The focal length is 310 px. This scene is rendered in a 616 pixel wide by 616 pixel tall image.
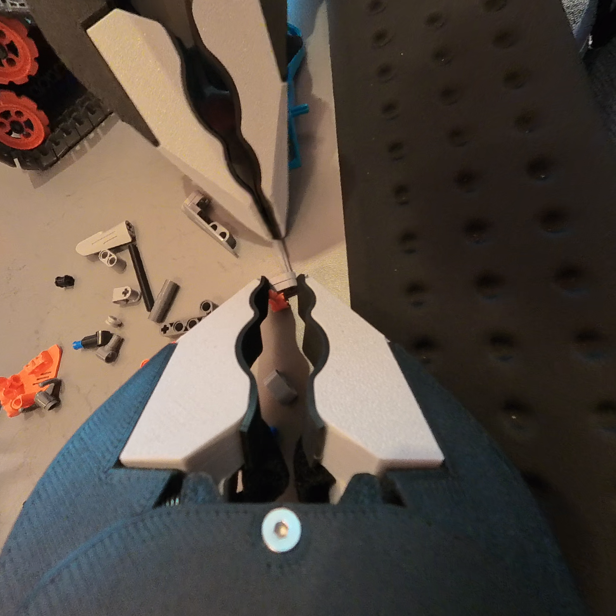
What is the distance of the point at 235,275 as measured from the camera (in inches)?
6.48

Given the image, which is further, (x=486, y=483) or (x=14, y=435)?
(x=14, y=435)

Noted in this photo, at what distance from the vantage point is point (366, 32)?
0.523 ft

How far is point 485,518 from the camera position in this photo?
56 mm

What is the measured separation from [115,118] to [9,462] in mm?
237

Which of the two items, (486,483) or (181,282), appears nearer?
(486,483)

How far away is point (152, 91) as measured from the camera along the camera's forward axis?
0.382 feet

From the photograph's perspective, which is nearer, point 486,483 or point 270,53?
point 486,483

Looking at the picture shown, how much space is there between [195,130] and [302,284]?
76 millimetres

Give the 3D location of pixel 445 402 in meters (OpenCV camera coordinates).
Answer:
(0.033, 0.023, 0.078)

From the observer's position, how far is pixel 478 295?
0.382ft

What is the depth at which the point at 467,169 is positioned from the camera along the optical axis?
0.426ft

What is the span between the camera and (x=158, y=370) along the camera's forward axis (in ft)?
0.27

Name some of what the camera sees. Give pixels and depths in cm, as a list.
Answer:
- table (33, 215): 21.5 cm
- small grey collar (282, 279): 15.1 cm
- tracked assembly (4, 74): 18.6 cm
- dark studded panel (476, 223): 12.3 cm

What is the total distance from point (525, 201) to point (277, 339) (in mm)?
112

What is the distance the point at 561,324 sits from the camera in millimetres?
109

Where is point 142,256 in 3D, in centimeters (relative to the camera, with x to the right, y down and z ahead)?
(-10.1, -3.1, 18.2)

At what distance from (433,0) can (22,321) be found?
293mm
